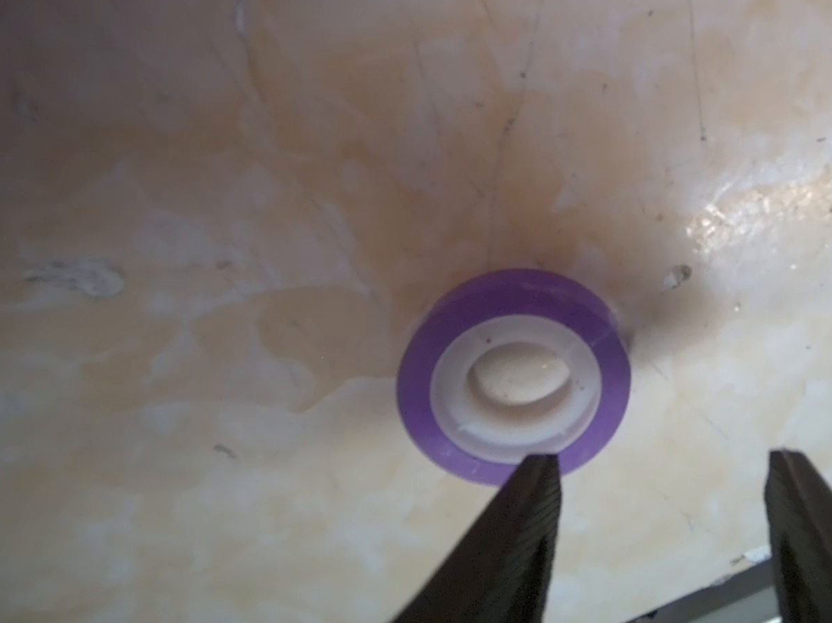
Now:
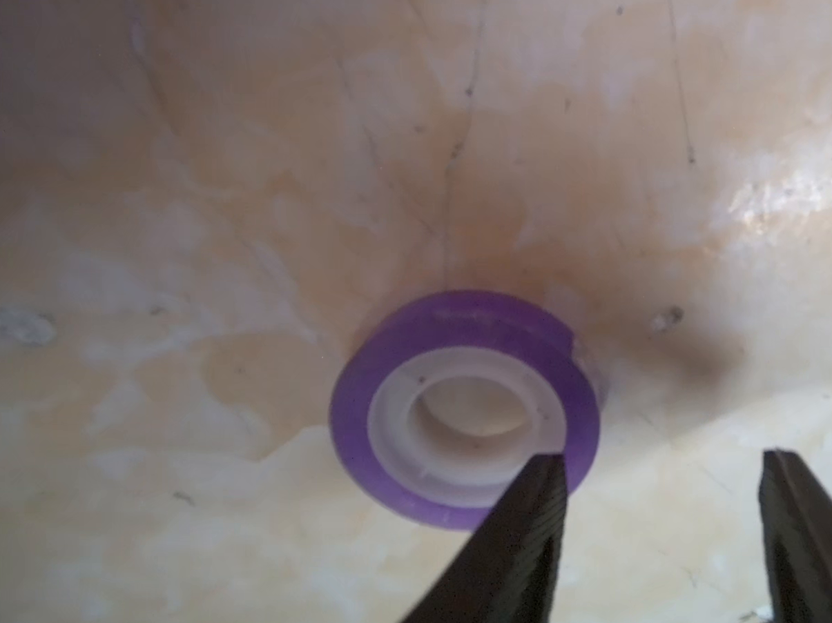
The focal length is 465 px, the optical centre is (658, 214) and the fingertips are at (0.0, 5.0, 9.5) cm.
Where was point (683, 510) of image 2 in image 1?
[685, 455]
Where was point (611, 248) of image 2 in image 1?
[634, 212]
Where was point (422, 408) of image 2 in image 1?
[473, 370]
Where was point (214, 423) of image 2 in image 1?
[263, 375]
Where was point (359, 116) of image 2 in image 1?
[428, 92]
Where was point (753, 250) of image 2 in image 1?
[751, 217]
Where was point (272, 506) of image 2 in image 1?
[309, 458]
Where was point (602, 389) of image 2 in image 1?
[629, 350]
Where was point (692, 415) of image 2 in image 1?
[696, 365]
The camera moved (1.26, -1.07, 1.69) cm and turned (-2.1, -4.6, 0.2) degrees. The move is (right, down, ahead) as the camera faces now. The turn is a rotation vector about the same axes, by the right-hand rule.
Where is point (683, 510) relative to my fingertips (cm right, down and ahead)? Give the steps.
Same point in image 1: (685, 455)
Lens distortion: small
Corrected for the turn = (685, 455) rotated by (2.1, 4.6, -0.2) degrees = (723, 435)
Shift in y = 435 - 510 = -75 px
Pixels from centre = 435 - 214 = 221 px
Depth = (focal length * move down - pixels from centre * move ahead) / shift = (465 * (-1.07) - 221 * 1.69) / (-75) = (-497.55 - 373.49) / (-75) = -871.04 / (-75) = 11.6 cm
Right of the camera ~ 0.6 cm
Down from the camera ~ 6.9 cm
Offset = (right, down, depth) - fingertips = (0.6, 6.9, 11.6) - (0.0, 5.0, 9.5) = (0.6, 1.9, 2.1) cm
Is that point where the fingertips would close? no
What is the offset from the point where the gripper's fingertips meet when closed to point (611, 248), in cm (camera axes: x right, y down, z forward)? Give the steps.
Same point in image 1: (634, 212)
Lens distortion: small
Corrected for the turn = (634, 212) rotated by (2.1, 4.6, -0.2) degrees = (671, 195)
Shift in x = 671 - 611 = 60 px
Pixels from centre = 671 - 658 = 13 px
Depth = (focal length * move right - pixels from centre * move ahead) / shift = (465 * 1.26 - 13 * 1.69) / 60 = (585.9 - 21.97) / 60 = 563.93 / 60 = 9.4 cm
Right of the camera = (x - centre x) * depth / focal length = (611 - 658) * 9.4 / 465 = -1.0 cm
Down from the camera = (y - centre y) * depth / focal length = (248 - 214) * 9.4 / 465 = 0.7 cm
Offset = (right, down, depth) - fingertips = (-1.0, 0.7, 9.4) - (0.0, 5.0, 9.5) = (-1.0, -4.3, -0.1) cm
Is that point where the fingertips would close? no
